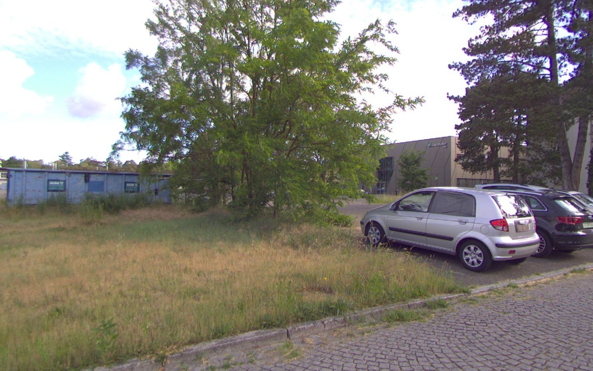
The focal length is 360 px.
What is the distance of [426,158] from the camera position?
219ft

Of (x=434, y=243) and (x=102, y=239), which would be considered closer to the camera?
(x=434, y=243)

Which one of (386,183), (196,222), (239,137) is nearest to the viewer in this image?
(239,137)

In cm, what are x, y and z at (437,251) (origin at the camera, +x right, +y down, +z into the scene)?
(314, 141, 824)

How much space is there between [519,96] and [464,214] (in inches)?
680

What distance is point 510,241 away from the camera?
6.71 meters

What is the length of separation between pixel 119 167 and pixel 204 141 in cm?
519

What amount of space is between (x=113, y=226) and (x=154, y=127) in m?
4.89

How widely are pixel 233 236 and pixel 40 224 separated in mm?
6275

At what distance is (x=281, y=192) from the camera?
335 inches

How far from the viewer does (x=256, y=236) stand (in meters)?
8.72

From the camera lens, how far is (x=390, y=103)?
35.5ft

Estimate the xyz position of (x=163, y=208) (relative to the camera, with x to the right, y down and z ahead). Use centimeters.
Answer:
(-533, 87, 1438)

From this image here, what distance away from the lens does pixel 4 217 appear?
39.1 ft

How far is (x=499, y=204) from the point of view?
7924 mm

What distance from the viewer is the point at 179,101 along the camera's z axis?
9.18m

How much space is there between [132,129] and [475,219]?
12552mm

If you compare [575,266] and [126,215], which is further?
[126,215]

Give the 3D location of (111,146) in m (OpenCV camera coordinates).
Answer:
(-6.38, -1.28, 12.28)

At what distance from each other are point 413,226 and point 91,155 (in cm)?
1531

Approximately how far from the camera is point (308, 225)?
960 cm

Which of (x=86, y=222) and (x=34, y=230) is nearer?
(x=34, y=230)

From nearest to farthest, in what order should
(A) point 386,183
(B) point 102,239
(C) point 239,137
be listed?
(B) point 102,239, (C) point 239,137, (A) point 386,183
